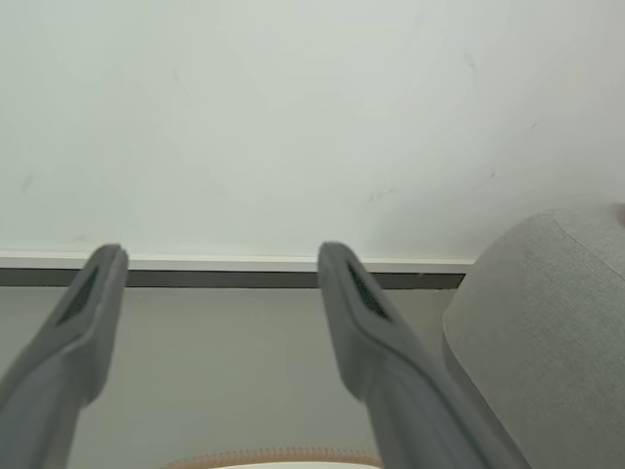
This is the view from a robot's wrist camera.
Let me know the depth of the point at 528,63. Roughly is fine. 31 in
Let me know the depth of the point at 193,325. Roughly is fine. 30 in
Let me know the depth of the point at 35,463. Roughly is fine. 2 in
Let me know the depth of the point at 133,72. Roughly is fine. 23 in
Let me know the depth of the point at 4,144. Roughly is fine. 23 in
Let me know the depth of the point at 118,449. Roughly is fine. 22 in
